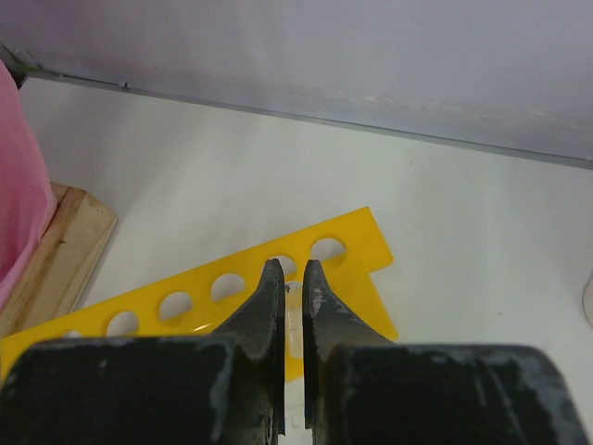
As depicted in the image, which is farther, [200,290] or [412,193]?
[412,193]

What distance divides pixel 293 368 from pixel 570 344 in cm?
21.2

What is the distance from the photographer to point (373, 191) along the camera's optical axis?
333 millimetres

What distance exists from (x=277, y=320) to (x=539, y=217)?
314mm

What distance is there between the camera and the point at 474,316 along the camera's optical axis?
28.4cm

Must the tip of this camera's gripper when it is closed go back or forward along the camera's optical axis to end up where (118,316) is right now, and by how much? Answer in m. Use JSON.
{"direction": "forward", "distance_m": 0.080}

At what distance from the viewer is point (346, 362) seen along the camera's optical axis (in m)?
0.041

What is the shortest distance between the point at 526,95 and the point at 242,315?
1.075 ft

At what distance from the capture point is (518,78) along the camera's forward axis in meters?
0.294

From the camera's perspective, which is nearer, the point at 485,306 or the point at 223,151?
the point at 485,306

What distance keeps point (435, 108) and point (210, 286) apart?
0.867 feet

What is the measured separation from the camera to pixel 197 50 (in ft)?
1.122

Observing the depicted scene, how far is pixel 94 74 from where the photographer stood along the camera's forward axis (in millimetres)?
414

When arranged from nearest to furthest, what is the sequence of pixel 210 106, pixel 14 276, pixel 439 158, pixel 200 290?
pixel 200 290
pixel 14 276
pixel 439 158
pixel 210 106

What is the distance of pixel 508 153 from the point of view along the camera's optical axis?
1.154 ft

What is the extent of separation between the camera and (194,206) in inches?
13.16

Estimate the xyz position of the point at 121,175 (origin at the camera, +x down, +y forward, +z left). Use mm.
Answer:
(-45, 351, 176)

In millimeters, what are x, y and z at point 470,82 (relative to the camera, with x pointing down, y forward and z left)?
(-119, 306, -144)

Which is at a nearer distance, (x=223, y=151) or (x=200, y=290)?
(x=200, y=290)

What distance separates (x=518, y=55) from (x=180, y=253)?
1.042 feet

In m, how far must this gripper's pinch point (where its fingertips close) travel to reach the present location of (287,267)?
0.081

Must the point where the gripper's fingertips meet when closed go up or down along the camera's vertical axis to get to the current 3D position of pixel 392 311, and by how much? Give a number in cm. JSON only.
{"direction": "down", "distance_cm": 5.3}

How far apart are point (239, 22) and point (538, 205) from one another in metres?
0.307

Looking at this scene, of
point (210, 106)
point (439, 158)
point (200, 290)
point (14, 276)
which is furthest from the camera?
point (210, 106)

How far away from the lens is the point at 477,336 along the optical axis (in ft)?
0.913

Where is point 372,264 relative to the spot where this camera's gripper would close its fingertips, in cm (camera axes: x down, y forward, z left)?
(0.6, 6.1, -4.3)

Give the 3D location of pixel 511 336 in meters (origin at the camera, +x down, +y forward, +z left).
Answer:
(0.089, 0.277, -0.162)
